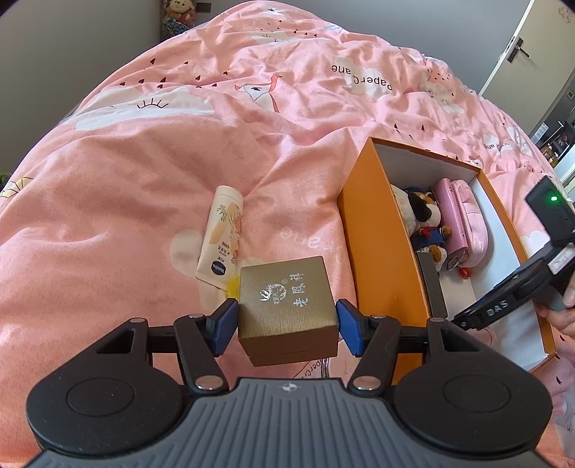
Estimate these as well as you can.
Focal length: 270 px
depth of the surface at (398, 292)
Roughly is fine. 22 cm
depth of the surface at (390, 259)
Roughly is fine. 23 cm
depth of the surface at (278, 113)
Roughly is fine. 42 cm
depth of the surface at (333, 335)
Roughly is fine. 14 cm
